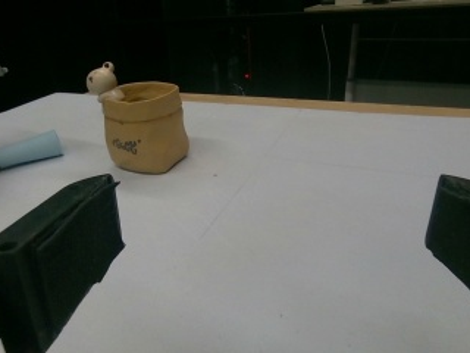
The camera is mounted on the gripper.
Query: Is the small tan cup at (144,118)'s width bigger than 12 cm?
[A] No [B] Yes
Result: [A] No
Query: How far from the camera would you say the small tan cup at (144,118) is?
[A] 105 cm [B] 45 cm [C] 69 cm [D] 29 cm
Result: [D] 29 cm
